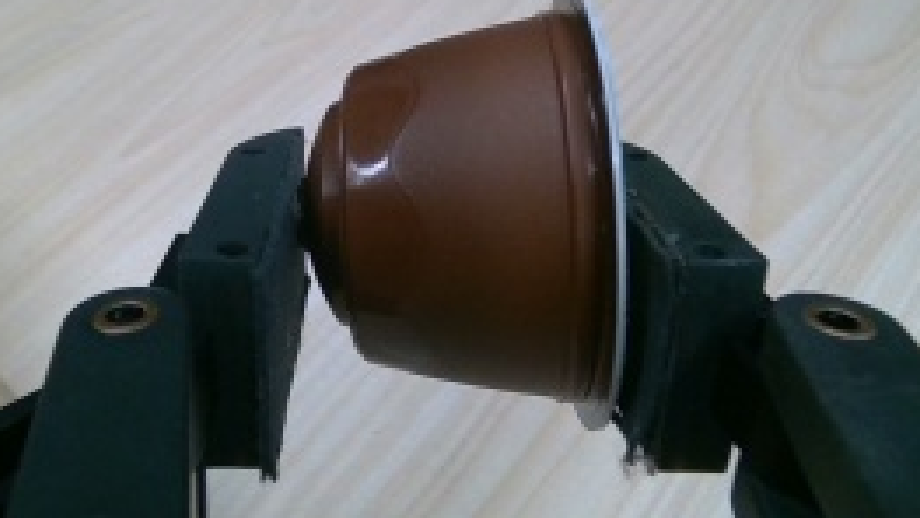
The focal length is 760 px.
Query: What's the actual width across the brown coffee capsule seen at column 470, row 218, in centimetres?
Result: 3.4 centimetres
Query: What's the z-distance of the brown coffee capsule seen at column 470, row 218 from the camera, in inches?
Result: 3.3 inches
